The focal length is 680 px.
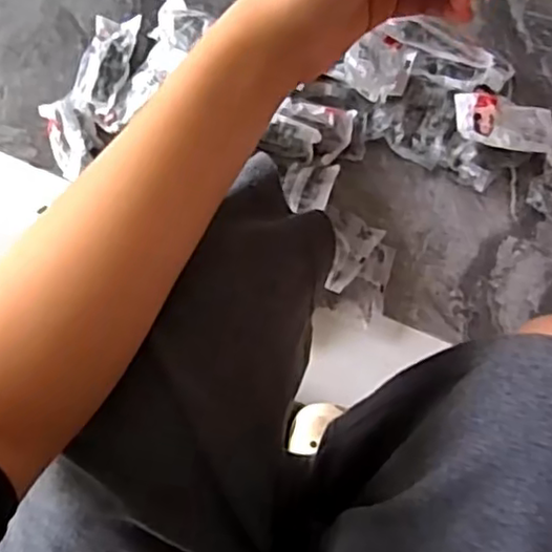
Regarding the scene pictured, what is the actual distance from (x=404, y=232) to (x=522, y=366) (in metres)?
0.501

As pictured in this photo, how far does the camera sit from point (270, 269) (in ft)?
1.109

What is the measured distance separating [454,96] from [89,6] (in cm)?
49.5

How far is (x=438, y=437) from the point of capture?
1.146 feet

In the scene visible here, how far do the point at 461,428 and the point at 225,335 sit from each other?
0.126 meters

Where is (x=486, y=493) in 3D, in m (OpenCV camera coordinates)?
(0.099, 0.101, 0.314)

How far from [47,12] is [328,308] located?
1.801 ft

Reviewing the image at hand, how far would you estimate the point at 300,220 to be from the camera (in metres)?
0.343

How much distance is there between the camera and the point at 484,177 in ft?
2.575

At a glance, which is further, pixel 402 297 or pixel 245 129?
pixel 402 297

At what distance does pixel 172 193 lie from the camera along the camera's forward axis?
0.986 ft

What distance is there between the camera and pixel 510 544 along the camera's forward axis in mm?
303

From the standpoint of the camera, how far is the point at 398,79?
823 millimetres

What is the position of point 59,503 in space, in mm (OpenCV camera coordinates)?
(-106, 112, 343)

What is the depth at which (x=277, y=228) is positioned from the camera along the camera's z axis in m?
0.336

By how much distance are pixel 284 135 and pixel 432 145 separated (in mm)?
180

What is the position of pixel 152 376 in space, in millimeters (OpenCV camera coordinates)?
(-56, 46, 318)

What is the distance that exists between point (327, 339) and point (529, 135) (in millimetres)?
340

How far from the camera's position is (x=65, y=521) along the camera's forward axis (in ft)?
1.124
